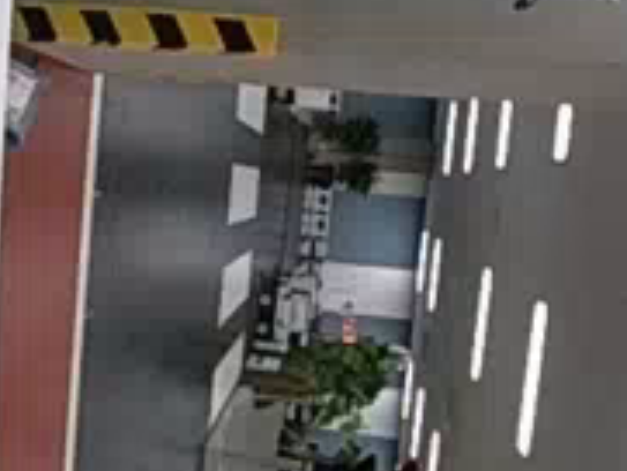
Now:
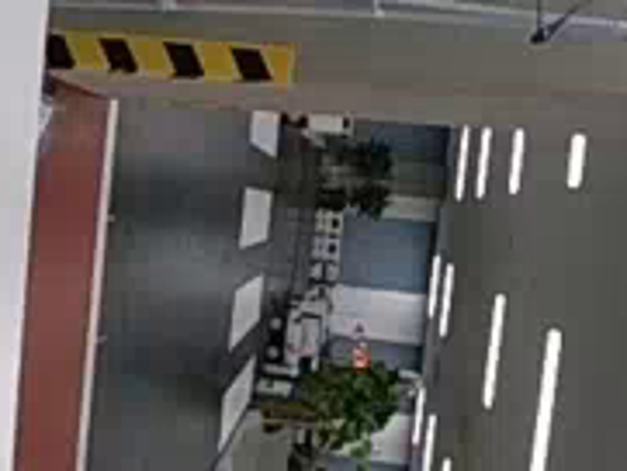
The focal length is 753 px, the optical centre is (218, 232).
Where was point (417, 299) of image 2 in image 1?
[405, 274]
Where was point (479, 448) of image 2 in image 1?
[467, 420]
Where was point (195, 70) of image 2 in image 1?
[179, 42]
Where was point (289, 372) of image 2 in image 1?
[278, 348]
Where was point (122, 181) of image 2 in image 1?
[108, 155]
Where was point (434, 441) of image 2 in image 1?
[423, 414]
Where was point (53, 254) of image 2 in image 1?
[39, 230]
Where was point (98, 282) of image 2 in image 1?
[85, 258]
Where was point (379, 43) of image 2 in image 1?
[363, 12]
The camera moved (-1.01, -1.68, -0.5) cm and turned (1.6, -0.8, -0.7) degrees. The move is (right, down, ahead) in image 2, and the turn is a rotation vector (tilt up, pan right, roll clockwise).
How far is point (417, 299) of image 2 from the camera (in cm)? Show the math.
Match in image 1: (405, 274)
Lens distortion: small
Without the rotation = (405, 274) rotated by (-1.6, 0.8, 0.7) degrees = (416, 298)
Parallax in x = 416 − 417 = -1 px, too small to triangulate
Estimated depth ≈ 1188.7 cm
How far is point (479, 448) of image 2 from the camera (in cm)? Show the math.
Match in image 1: (467, 420)
Lens distortion: small
Without the rotation = (467, 420) rotated by (-1.6, 0.8, 0.7) degrees = (478, 447)
Parallax in x = 478 − 479 = -1 px, too small to triangulate
Estimated depth ≈ 818.2 cm
